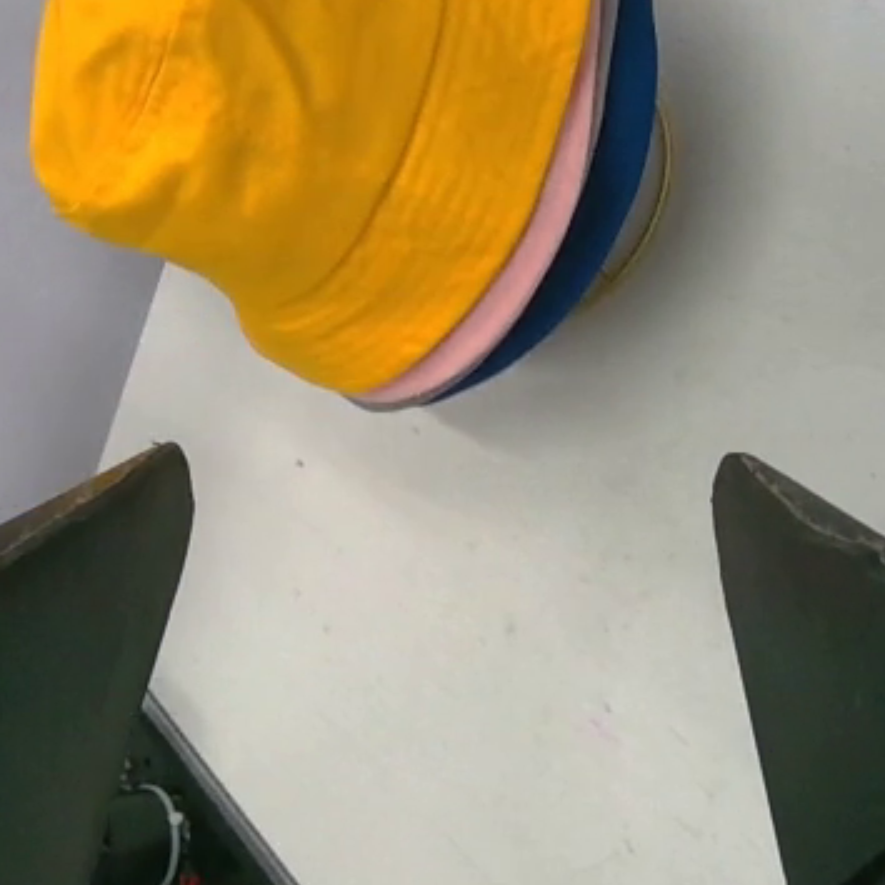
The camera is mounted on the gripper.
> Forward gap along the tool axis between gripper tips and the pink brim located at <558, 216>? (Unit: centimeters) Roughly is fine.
around 17 cm
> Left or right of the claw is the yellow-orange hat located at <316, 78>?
left
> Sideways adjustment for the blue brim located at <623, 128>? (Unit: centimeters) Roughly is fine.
5 cm right
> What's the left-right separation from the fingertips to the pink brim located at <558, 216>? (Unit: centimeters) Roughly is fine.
3 cm right
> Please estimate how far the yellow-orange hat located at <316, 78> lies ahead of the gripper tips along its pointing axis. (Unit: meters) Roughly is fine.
around 0.18 m
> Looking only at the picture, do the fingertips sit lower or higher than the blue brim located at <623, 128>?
lower
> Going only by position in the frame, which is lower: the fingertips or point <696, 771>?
point <696, 771>
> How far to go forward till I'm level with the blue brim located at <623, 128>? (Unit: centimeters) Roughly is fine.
around 21 cm
